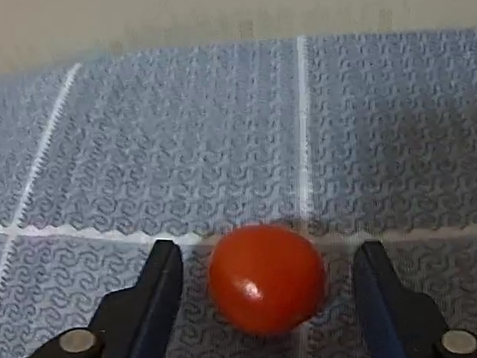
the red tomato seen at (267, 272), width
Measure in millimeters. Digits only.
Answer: 28
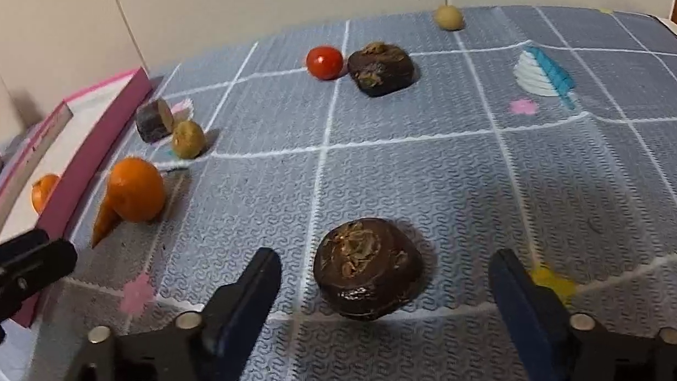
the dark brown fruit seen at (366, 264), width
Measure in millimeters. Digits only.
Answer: 39
